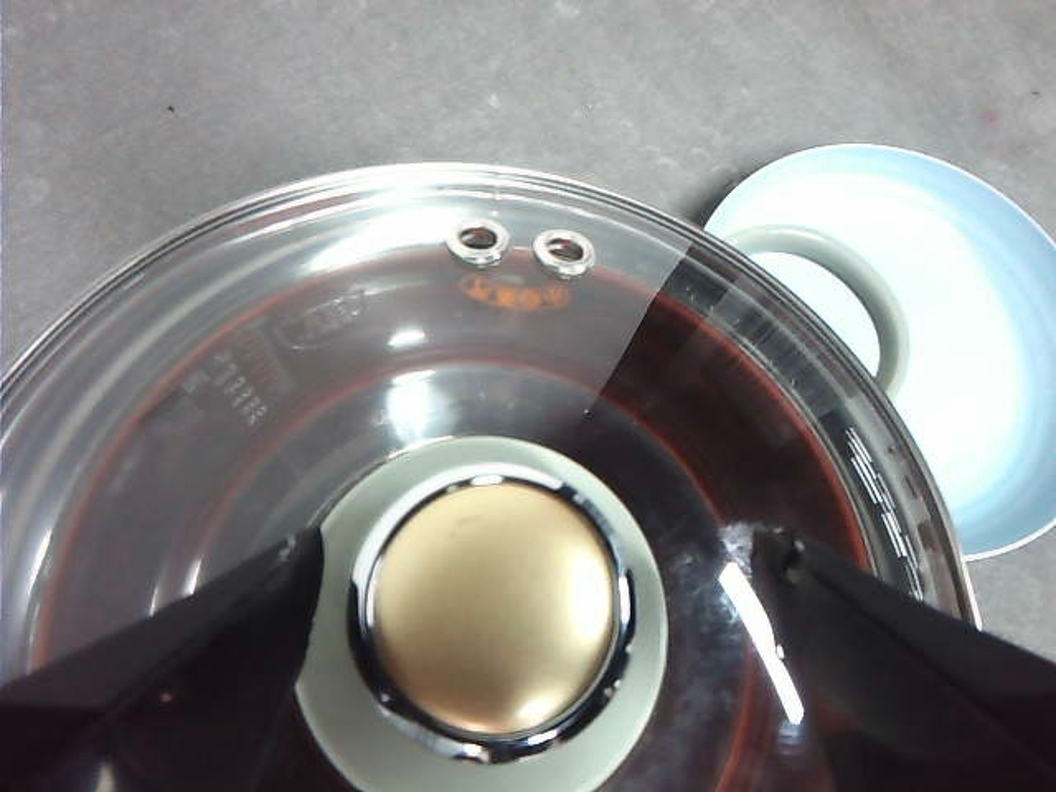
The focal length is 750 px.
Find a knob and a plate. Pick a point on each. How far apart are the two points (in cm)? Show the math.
Knob: pixel (495, 609), depth ≈ 11.6 cm
Plate: pixel (923, 330), depth ≈ 36.5 cm
Offset across the image ≈ 20.3 cm
Depth offset = 36.5 − 11.6 = 24.9 cm
Straight-line distance = √(offset across the image² + depth offset²) = √(20.3² + 24.9²) = 32.1 cm
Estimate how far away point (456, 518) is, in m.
0.121
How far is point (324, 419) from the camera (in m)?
0.173
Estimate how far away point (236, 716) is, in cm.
10.2
